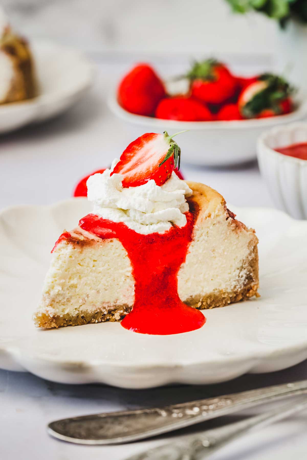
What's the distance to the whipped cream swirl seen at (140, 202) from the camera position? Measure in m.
0.384
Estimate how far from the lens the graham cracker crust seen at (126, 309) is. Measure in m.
0.396
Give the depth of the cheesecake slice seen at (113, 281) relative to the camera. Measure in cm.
39.4
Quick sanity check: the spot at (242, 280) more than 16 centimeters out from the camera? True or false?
true
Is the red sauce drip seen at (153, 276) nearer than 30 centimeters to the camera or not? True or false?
false
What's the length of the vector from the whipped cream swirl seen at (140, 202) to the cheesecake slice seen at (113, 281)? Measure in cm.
3.8
